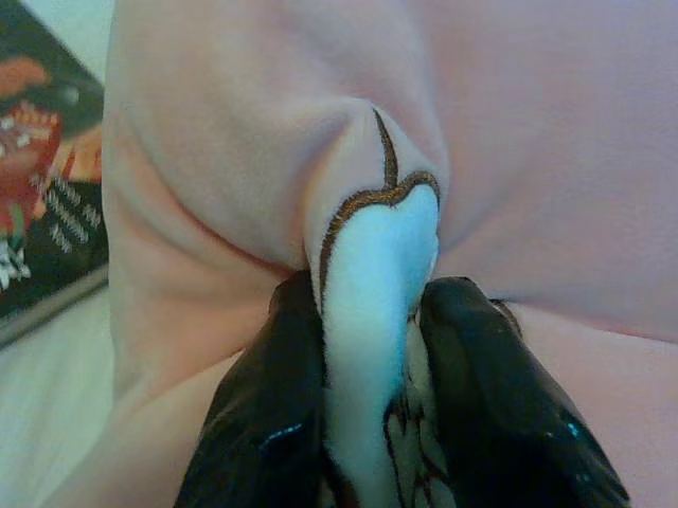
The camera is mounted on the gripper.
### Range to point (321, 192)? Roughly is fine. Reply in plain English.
It's about 8cm away.

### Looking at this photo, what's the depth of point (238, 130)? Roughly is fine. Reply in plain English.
Close to 8cm.

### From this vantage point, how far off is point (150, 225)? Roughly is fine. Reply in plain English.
I'd say 10cm.

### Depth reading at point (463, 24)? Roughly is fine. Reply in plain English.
Somewhere near 9cm.

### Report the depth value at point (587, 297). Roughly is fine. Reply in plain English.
It's 10cm away.

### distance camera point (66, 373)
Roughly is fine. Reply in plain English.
Roughly 12cm from the viewpoint.

